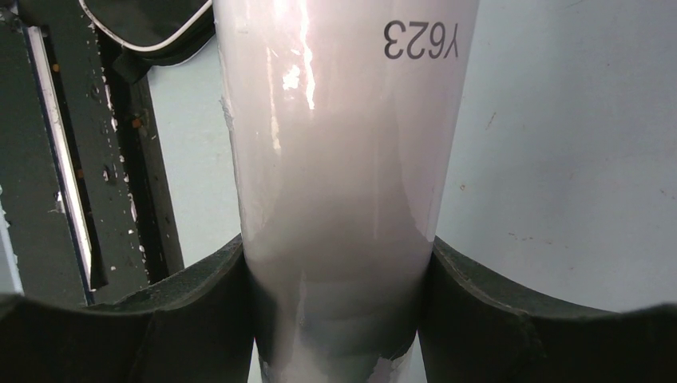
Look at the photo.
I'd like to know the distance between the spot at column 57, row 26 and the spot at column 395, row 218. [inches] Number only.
14.1
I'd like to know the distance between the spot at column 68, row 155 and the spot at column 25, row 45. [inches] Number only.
3.8
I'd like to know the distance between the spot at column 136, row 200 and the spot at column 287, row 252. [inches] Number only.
10.9
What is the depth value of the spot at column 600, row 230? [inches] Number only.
11.0
